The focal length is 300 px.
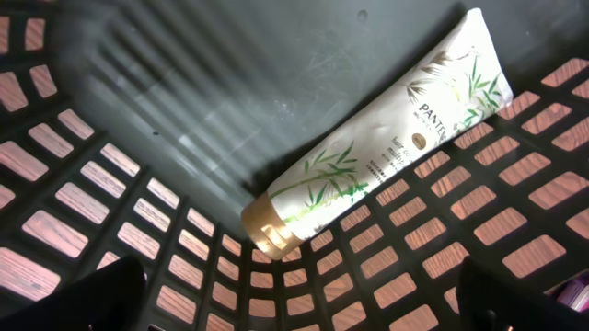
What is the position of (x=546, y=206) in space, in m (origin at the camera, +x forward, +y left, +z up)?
(0.164, -0.139, -0.022)

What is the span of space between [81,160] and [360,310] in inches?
7.00

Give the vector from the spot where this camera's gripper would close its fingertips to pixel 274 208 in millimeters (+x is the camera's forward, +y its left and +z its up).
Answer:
(112, 13, 5)

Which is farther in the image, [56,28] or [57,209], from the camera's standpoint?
[56,28]

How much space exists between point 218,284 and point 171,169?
3.58 inches

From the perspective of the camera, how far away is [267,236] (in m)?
0.208

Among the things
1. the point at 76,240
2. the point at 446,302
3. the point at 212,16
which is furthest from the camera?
the point at 212,16

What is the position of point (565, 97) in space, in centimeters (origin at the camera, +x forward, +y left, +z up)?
(19.7, -18.0, 4.5)

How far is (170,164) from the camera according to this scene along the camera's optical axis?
0.225 m

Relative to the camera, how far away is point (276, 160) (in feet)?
0.785

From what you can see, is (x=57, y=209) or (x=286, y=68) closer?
(x=57, y=209)

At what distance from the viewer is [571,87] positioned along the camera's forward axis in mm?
199

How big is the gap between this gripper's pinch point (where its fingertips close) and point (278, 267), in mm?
160

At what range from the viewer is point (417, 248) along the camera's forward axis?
196 mm

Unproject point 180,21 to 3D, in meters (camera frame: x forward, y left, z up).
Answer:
(0.188, 0.072, 0.091)

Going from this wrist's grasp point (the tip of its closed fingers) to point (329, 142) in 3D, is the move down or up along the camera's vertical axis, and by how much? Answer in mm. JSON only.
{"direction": "up", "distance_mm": 51}

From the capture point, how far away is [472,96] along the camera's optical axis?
0.199m

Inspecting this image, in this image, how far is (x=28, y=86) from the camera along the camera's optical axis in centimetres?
15.9

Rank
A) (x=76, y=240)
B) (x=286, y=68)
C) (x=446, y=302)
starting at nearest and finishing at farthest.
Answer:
(x=76, y=240)
(x=446, y=302)
(x=286, y=68)

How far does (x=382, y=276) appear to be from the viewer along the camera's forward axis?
199 millimetres

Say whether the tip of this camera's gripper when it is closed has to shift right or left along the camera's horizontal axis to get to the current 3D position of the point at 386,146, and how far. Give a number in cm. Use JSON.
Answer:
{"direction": "right", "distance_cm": 6.1}

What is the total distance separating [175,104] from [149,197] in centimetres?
6.6

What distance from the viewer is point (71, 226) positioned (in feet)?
0.474

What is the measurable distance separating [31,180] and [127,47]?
0.098m

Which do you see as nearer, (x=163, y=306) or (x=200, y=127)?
(x=163, y=306)

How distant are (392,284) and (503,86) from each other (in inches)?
6.35

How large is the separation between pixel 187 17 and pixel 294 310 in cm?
21.2
